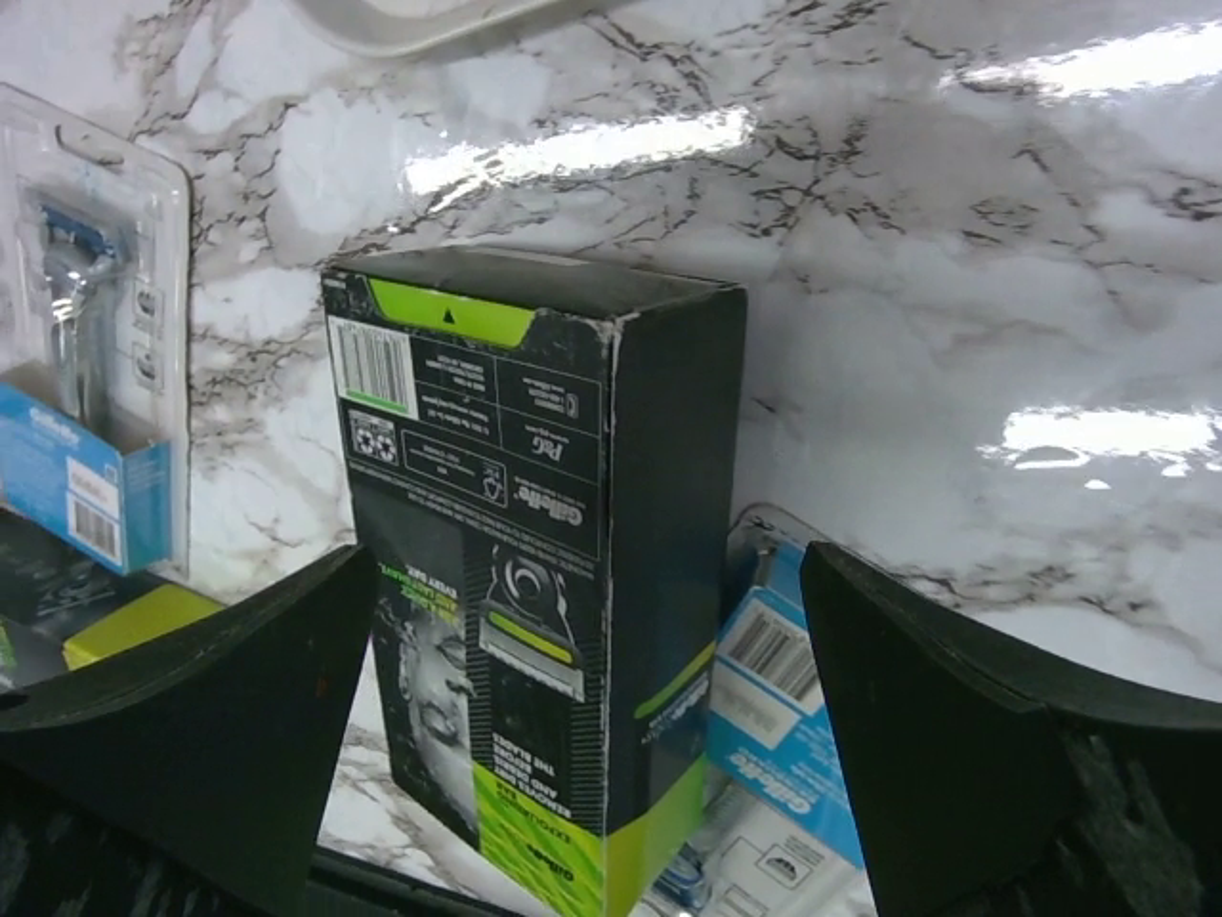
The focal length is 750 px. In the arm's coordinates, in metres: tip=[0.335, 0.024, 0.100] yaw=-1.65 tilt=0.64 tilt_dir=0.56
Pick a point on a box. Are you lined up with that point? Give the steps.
Box: at (541, 405)
Where the gripper would land if lowered straight down: (612, 534)
Offset right in the picture ≈ -0.017 m
Offset up in the picture ≈ 0.027 m
Picture right, in the arm's axes = (cos(yaw), sin(yaw)) = (cos(-1.65), sin(-1.65)) = (-0.079, -0.997)
Picture up, in the arm's axes = (-sin(yaw), cos(yaw)) = (0.997, -0.079)
Move = offset right * picture right + offset up * picture up = -0.017 * (-0.079, -0.997) + 0.027 * (0.997, -0.079) = (0.028, 0.015) m
New position = tip + move = (0.335, 0.024) + (0.028, 0.015) = (0.363, 0.039) m
Length of the move = sqrt(0.028^2 + 0.015^2) = 0.032 m
Lined up (within 0.02 m)? 0.032 >= 0.02, so no
